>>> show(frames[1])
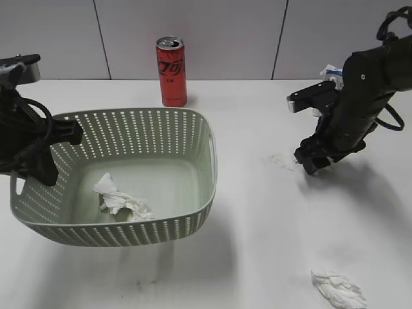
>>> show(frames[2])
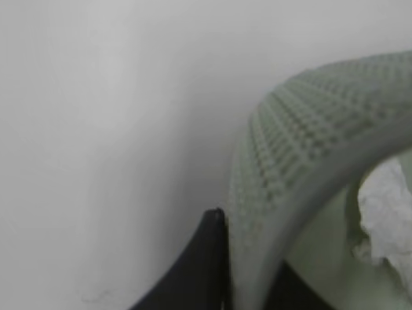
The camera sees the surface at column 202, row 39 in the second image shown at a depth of 20.4 centimetres.
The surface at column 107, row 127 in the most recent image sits 21.1 centimetres from the camera.
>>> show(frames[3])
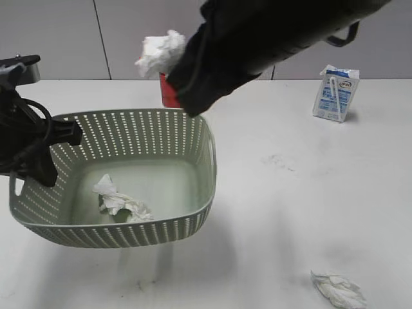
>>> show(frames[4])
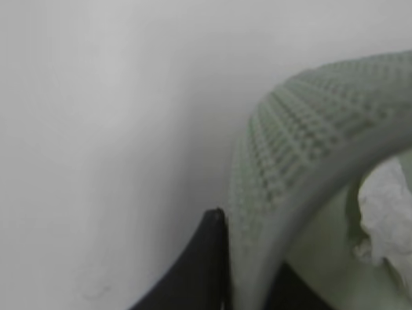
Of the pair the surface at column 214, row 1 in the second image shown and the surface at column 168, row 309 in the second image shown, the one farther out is the surface at column 214, row 1 in the second image shown.
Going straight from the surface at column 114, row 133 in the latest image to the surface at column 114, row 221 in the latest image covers 5.2 centimetres.
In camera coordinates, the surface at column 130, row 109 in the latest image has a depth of 21.3 centimetres.
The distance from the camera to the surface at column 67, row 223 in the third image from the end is 22.2 centimetres.
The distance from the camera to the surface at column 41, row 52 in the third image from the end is 20.0 centimetres.
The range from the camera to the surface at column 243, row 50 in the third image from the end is 20.6 centimetres.
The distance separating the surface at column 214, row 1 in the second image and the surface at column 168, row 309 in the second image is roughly 16.9 centimetres.
